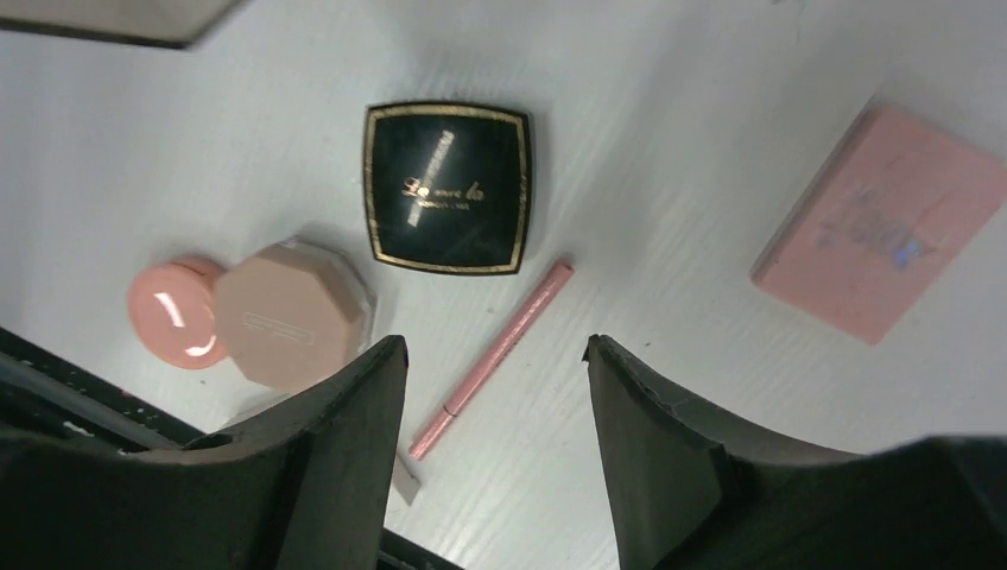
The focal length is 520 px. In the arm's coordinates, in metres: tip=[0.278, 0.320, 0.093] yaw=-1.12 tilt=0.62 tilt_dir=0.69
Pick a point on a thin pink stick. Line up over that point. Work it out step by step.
Thin pink stick: at (561, 272)
Where the gripper would land: (527, 275)
Offset right in the picture ≈ 0.015 m
Offset up in the picture ≈ 0.003 m
Picture right, in the arm's axes = (cos(yaw), sin(yaw)) = (cos(-1.12), sin(-1.12)) = (0.436, -0.900)
Picture up, in the arm's axes = (-sin(yaw), cos(yaw)) = (0.900, 0.436)
Move = offset right * picture right + offset up * picture up = 0.015 * (0.436, -0.900) + 0.003 * (0.900, 0.436) = (0.009, -0.012) m
Goal = tip + move = (0.278, 0.320) + (0.009, -0.012) = (0.287, 0.308) m
Distance to move = sqrt(0.009^2 + (-0.012)^2) = 0.015 m
Lined up before moving (within 0.02 m)? 0.015 < 0.02, so yes
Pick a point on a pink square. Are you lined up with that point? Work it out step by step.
Pink square: at (907, 195)
Where the gripper would land: (527, 275)
Offset right in the picture ≈ 0.136 m
Offset up in the picture ≈ 0.038 m
Picture right, in the arm's axes = (cos(yaw), sin(yaw)) = (cos(-1.12), sin(-1.12)) = (0.436, -0.900)
Picture up, in the arm's axes = (-sin(yaw), cos(yaw)) = (0.900, 0.436)
Move = offset right * picture right + offset up * picture up = 0.136 * (0.436, -0.900) + 0.038 * (0.900, 0.436) = (0.093, -0.106) m
Goal = tip + move = (0.278, 0.320) + (0.093, -0.106) = (0.371, 0.214) m
Distance to move = sqrt(0.093^2 + (-0.106)^2) = 0.141 m
Lined up (within 0.02 m)? 0.141 >= 0.02, so no
